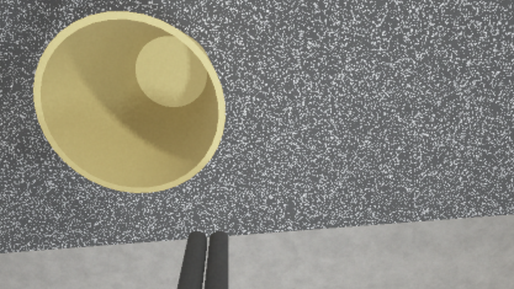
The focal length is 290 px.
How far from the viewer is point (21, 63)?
0.664 feet

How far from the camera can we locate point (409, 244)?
1293mm

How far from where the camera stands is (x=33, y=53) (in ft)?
0.658

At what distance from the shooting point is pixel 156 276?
127.0 cm

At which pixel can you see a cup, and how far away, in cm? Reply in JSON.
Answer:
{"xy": [130, 101], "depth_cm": 19.6}

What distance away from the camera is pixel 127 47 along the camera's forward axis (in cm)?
17.7

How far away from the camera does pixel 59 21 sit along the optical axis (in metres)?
0.193

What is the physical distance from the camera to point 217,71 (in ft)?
0.718

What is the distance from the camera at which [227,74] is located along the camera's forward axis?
220 mm
